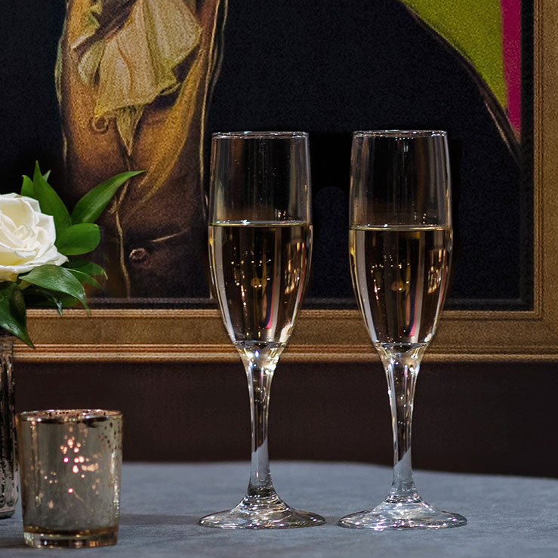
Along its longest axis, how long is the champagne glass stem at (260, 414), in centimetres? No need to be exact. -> 8 centimetres.
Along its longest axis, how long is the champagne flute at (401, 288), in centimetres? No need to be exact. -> 20 centimetres.
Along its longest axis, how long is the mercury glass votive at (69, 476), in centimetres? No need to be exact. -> 7 centimetres.
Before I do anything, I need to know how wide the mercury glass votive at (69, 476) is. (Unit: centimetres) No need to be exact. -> 5 centimetres.
